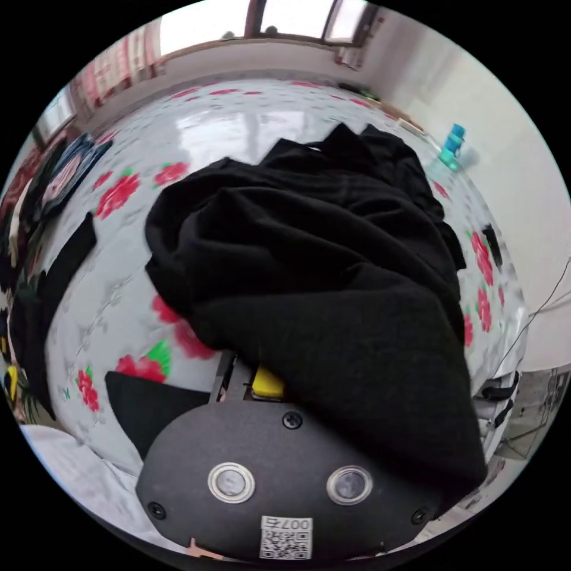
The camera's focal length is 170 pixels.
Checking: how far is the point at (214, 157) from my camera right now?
From where the picture was taken, the point at (214, 157) is about 10.5 inches away.
